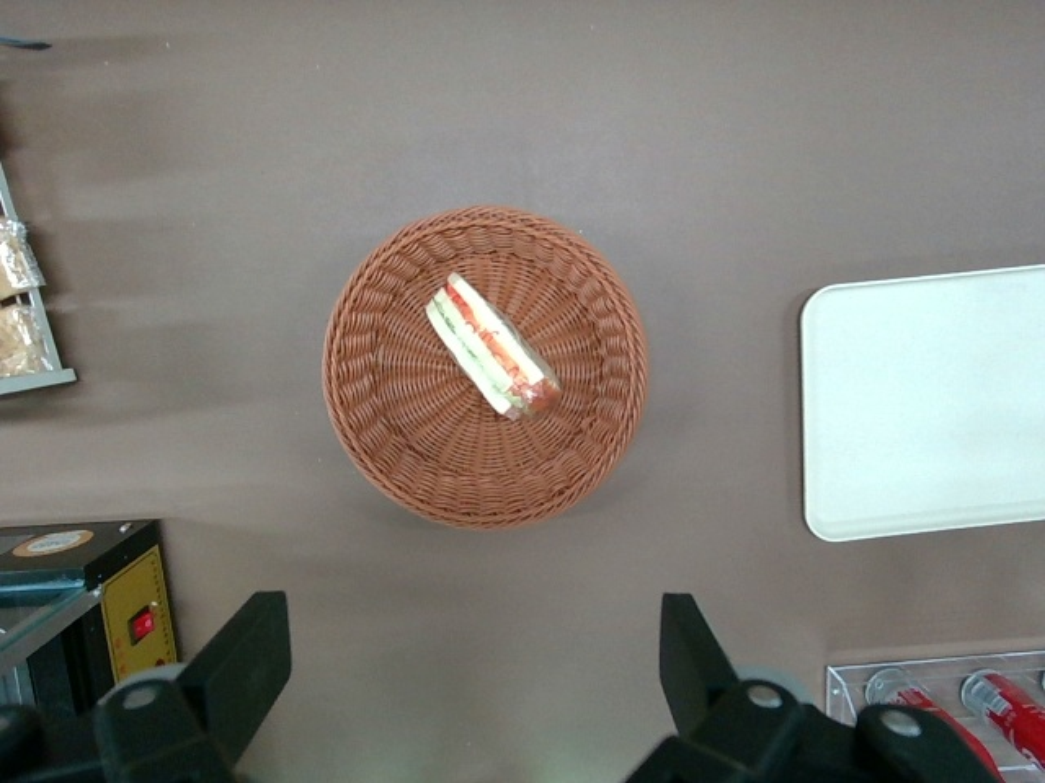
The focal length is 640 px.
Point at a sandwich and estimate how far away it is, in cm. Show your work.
Position in the image: (492, 346)
Edges: (463, 371), (513, 326)
Apparent size = √((513 - 463)² + (371 - 326)²) = 67 px
Physical size ≈ 5.6 cm
Distance = focal length × physical size / apparent size = 640 × 5.6 / 67 = 53.5 cm
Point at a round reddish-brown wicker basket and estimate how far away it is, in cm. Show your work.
Position in the image: (368, 376)
Edges: (371, 254), (600, 483)
Apparent size = √((600 - 371)² + (483 - 254)²) = 324 px
Physical size ≈ 29.3 cm
Distance = focal length × physical size / apparent size = 640 × 29.3 / 324 = 57.9 cm
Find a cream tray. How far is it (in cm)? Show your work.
Position in the image: (931, 400)
Edges: (921, 276), (927, 530)
Apparent size = √((927 - 921)² + (530 - 276)²) = 254 px
Physical size ≈ 26.8 cm
Distance = focal length × physical size / apparent size = 640 × 26.8 / 254 = 67.5 cm
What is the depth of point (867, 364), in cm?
63.7
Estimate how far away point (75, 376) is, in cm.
60.8
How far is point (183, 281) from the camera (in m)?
0.605
